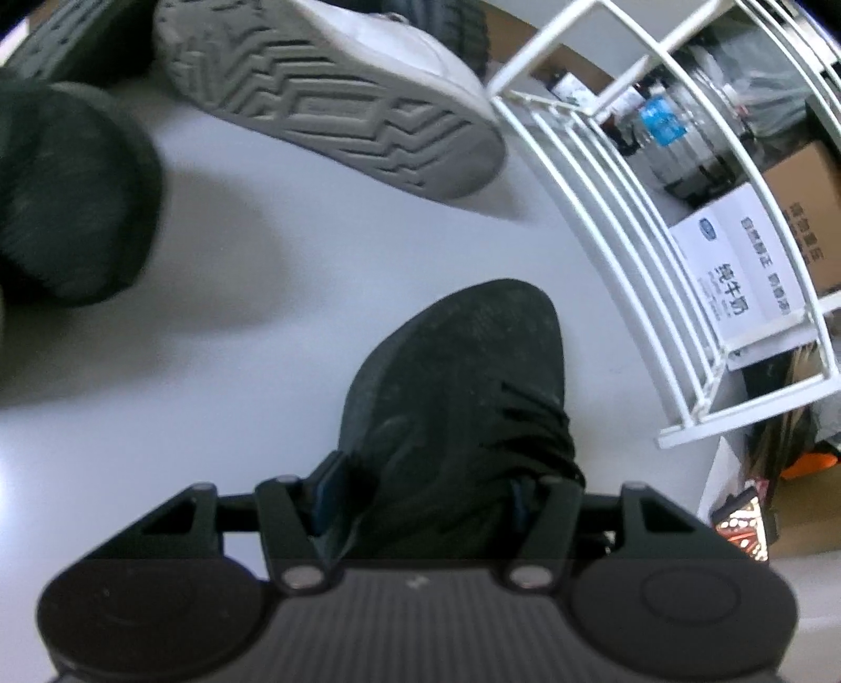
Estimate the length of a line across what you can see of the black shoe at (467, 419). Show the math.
Actual size ≈ 10.1 cm
Endpoints: (342, 419), (567, 419)
Size in pixels = 567 - 342 = 225 px
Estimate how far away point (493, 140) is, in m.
0.229
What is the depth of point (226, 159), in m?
0.215
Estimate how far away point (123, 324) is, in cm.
16.2
